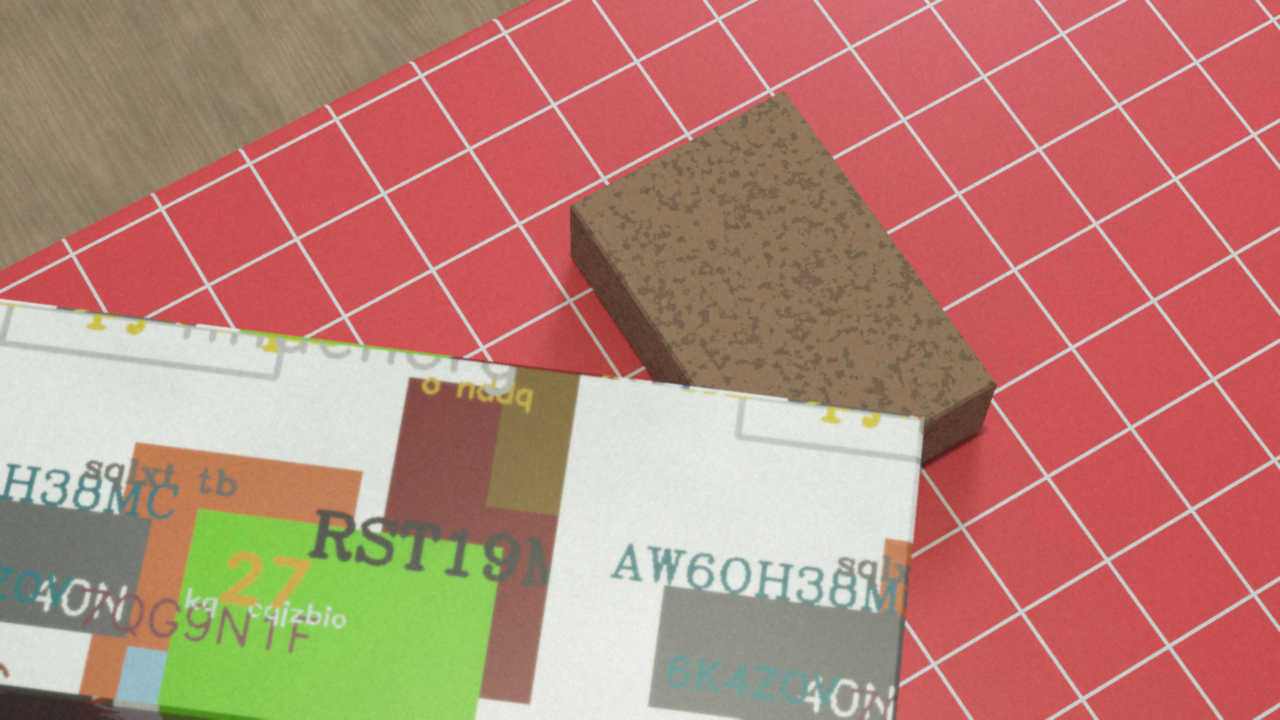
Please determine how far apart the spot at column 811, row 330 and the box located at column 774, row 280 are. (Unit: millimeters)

Best guess: 15 millimetres.

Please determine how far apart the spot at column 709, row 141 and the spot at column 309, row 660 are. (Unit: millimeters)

Best guess: 282 millimetres.

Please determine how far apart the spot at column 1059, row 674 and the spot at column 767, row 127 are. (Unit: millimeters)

Best guess: 149 millimetres.

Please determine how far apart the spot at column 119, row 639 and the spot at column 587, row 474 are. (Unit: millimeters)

Best guess: 73 millimetres.

